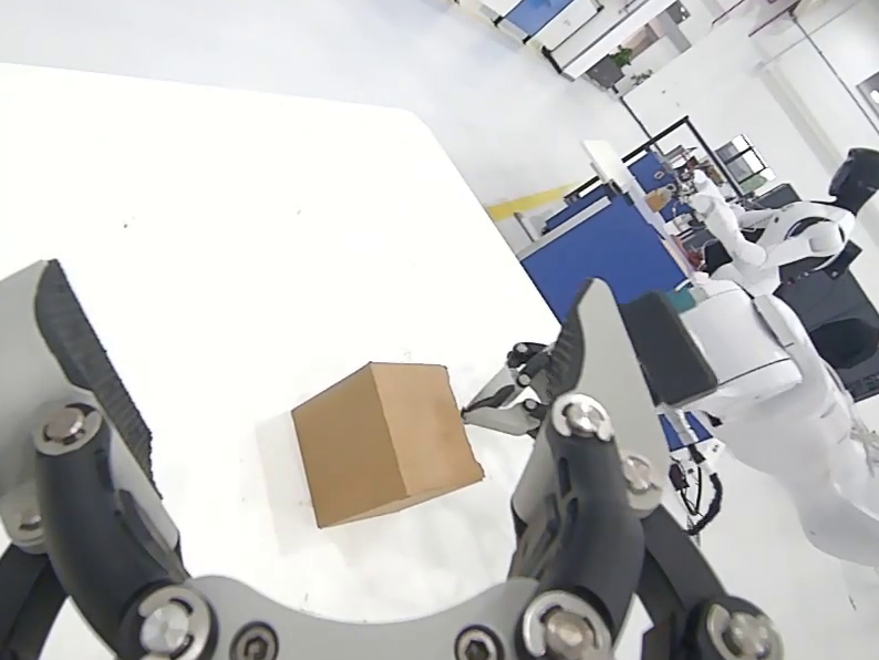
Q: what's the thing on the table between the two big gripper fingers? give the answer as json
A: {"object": "brown cardboard box"}
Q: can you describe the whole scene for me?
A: a gripper with grey and black fingers reaches over a white table with a brown box on it, and another gripper touches or nearly touches the box from the right. a white robot stands on the right side, with blue-sided tables and equipment behind it. the room is bright, with a pale floor and white walls.
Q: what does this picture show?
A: a robot gripper is open over a brown cardboard box on a white table, with a white robot off to the right.
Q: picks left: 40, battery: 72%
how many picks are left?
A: there are 40 picks left.
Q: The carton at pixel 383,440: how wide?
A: 10.9 centimetres
